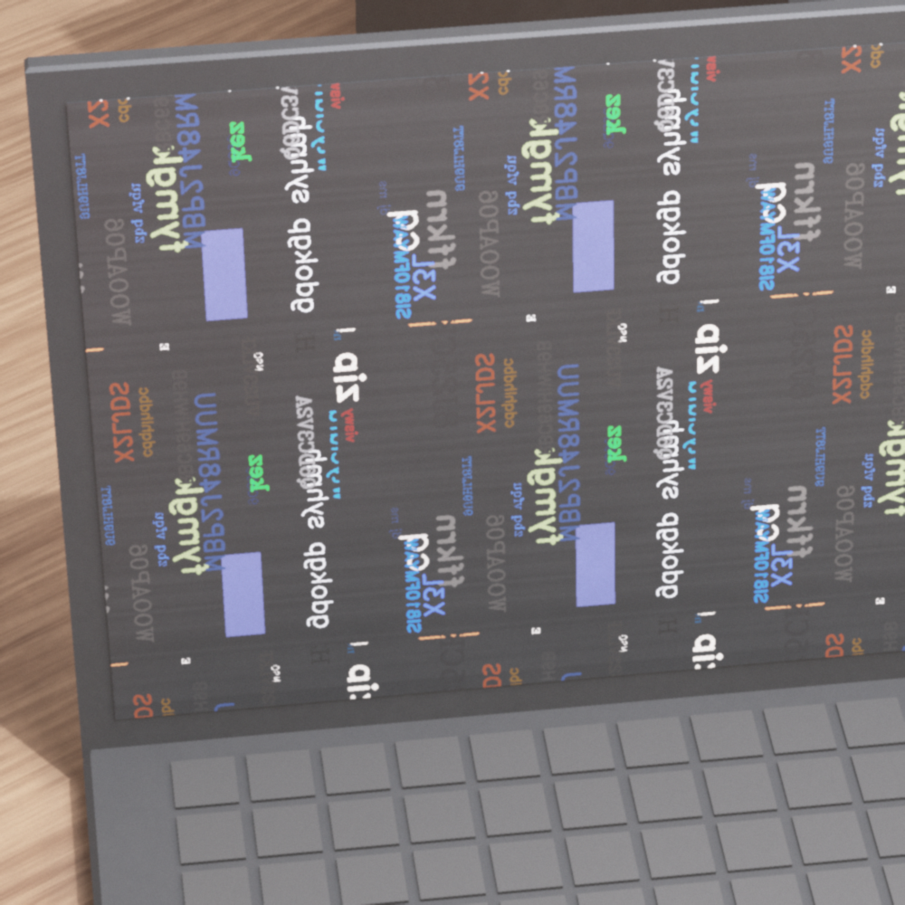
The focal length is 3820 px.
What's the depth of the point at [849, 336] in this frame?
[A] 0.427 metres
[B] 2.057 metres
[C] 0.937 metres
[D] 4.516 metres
C
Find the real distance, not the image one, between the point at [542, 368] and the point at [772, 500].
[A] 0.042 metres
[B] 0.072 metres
B
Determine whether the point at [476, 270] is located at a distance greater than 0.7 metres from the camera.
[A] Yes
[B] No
A
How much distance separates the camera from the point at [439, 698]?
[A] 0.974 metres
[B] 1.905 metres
A
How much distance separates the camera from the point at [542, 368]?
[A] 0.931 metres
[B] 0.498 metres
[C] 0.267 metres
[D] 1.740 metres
A
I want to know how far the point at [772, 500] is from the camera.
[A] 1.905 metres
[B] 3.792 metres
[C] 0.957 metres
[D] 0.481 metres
C
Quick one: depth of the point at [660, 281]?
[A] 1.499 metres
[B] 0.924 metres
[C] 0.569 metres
B
